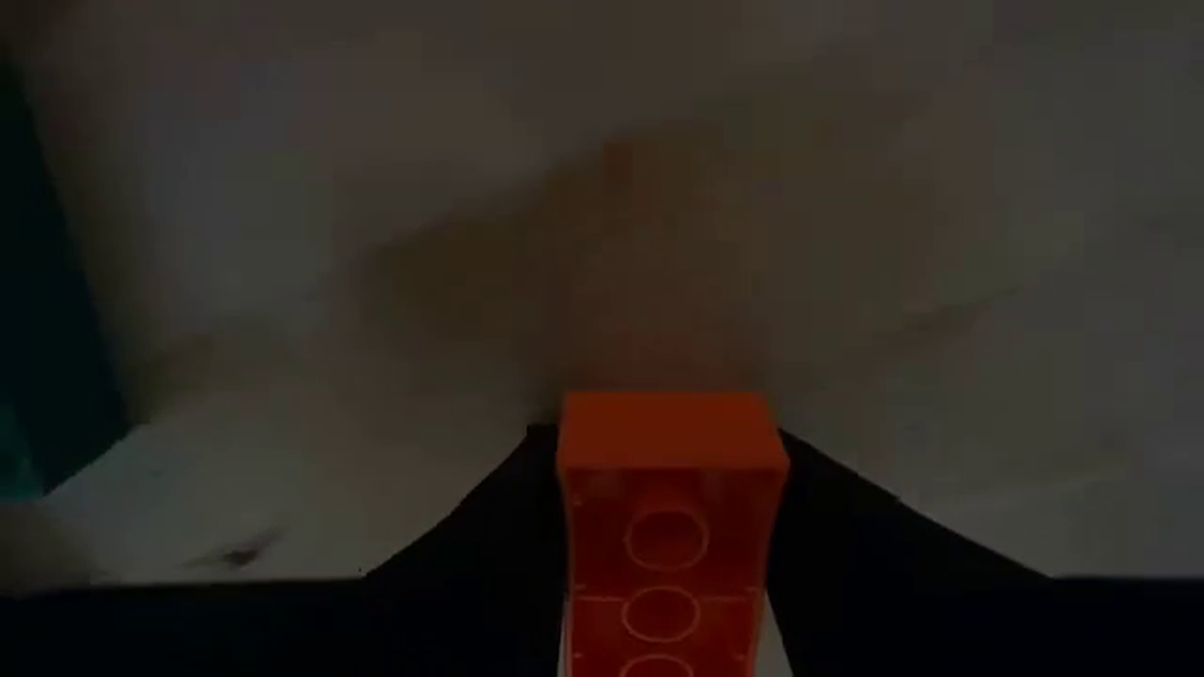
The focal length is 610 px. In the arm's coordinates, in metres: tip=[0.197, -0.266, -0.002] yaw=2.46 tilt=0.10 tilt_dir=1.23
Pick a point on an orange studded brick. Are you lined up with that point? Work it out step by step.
Orange studded brick: pixel (672, 508)
Going straight down, the gripper lands at: (662, 449)
Gap right in the image ≈ -0.002 m
Gap up in the image ≈ 0.009 m, after correcting for the viewing angle (in raw pixels, the point is below the landing spot)
Image right, in the arm's axes = (cos(yaw), sin(yaw)) = (cos(2.46), sin(2.46)) = (-0.777, 0.630)
Image up, in the arm's axes = (-sin(yaw), cos(yaw)) = (-0.630, -0.777)
Move = gap right × image right + gap up × image up = -0.002 × (-0.777, 0.630) + 0.009 × (-0.630, -0.777) = (-0.004, -0.008) m
Goal = tip + move = (0.197, -0.266) + (-0.004, -0.008) = (0.193, -0.274) m
Length of the move = √((-0.004)² + (-0.008)²) = 0.009 m
Lined up (within 0.02 m)? 0.009 < 0.02, so yes
